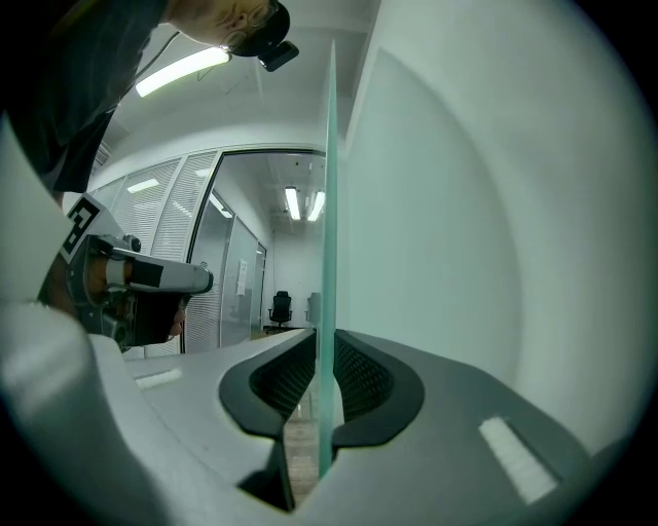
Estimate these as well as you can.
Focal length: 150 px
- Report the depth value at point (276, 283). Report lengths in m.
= 3.886
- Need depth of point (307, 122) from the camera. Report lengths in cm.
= 107.4
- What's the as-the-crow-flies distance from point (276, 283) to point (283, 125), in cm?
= 348.8
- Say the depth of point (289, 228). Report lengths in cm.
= 419.5
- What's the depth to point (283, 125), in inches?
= 41.0
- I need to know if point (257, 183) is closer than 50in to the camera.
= No
